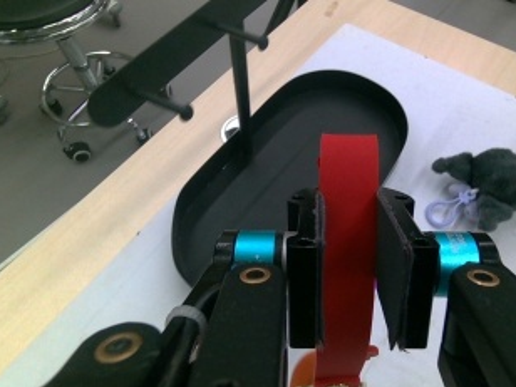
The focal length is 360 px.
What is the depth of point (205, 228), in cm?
34.7
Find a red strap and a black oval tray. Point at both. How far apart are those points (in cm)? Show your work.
Red strap: pixel (345, 243), depth ≈ 10.4 cm
Black oval tray: pixel (210, 208), depth ≈ 35.6 cm
Offset across the image ≈ 10.8 cm
Depth offset = 35.6 - 10.4 = 25.2 cm
Total distance = sqrt(offset across the image^2 + depth offset^2) = sqrt(10.8^2 + 25.2^2) = 27.4 cm
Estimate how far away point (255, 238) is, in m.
0.086
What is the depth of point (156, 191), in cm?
37.3
